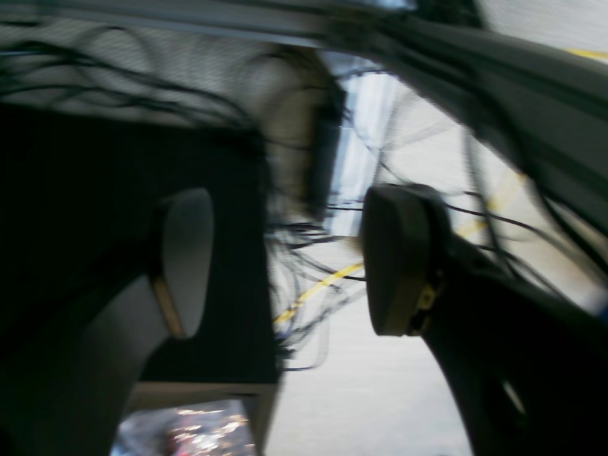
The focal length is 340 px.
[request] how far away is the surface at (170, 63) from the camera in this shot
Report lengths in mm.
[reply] 508 mm or so.
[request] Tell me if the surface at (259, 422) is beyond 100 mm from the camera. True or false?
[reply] True.
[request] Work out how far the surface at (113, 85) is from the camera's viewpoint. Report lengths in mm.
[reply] About 513 mm from the camera.
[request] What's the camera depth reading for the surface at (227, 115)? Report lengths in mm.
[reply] The surface at (227, 115) sits about 550 mm away.
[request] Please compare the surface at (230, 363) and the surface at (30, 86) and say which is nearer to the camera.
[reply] The surface at (230, 363) is in front.
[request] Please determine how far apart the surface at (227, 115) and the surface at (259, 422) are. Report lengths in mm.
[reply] Close to 443 mm.
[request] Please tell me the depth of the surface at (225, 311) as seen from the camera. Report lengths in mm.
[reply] It's roughly 300 mm from the lens.
